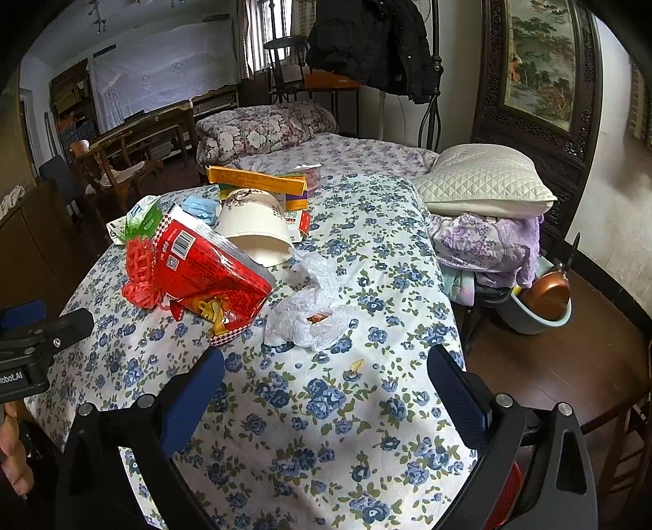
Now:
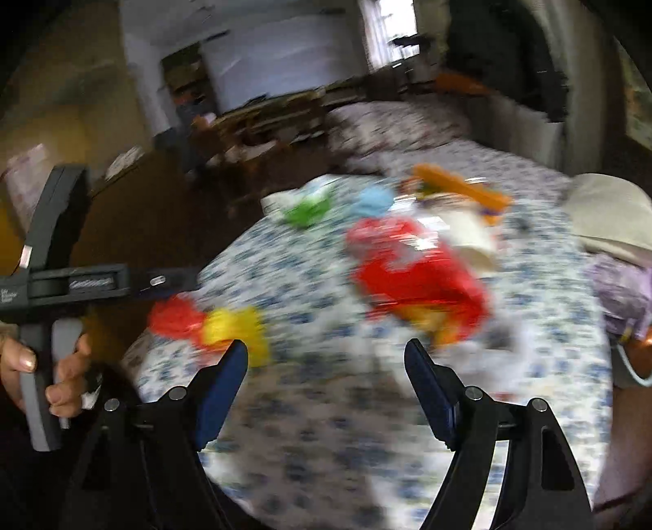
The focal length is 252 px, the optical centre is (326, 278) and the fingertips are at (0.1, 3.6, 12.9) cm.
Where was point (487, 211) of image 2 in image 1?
[288, 197]
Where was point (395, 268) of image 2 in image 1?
[172, 268]
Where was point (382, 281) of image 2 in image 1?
[164, 282]
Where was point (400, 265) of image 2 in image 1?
[175, 264]
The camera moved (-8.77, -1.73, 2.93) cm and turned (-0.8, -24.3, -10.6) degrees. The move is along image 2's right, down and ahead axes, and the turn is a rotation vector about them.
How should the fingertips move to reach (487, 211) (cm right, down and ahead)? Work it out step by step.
Same point in image 1: (288, 197)
Lens distortion: too large to triangulate
Estimated depth ≈ 23.5 cm
Right of the camera ≈ 18.1 cm
Down from the camera ≈ -7.5 cm
From the fingertips = (right, down, depth) - fingertips = (18.1, -7.5, 23.5) - (0.1, 3.6, 12.9) = (18.0, -11.1, 10.6) cm
If I closed now, would that point be between the fingertips? no
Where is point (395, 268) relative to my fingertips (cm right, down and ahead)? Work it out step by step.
Same point in image 1: (172, 268)
Lens distortion: too large to triangulate
Estimated depth ≈ 17.4 cm
Right of the camera = (x - centre x) * depth / focal length = (395 - 326) * 17.4 / 252 = 4.8 cm
Down from the camera = (y - centre y) * depth / focal length = (268 - 278) * 17.4 / 252 = -0.7 cm
From the fingertips = (right, down, depth) - fingertips = (4.8, -0.7, 17.4) - (0.1, 3.6, 12.9) = (4.7, -4.3, 4.5) cm
If I closed now, would that point be between the fingertips? no
